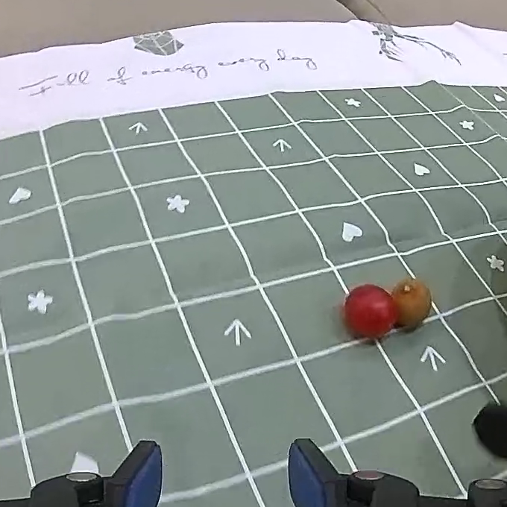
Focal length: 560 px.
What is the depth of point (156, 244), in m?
0.320
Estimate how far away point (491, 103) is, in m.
0.487
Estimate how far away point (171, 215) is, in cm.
33.5
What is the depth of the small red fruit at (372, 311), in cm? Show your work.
Physical size ≈ 3.0 cm
Edge pixels: (343, 306), (397, 316)
Size in the image = √((397 − 343)² + (316 − 306)²) = 55 px
Distance from the camera = focal length × physical size / size in the image = 560 × 3.0 / 55 = 30.5 cm
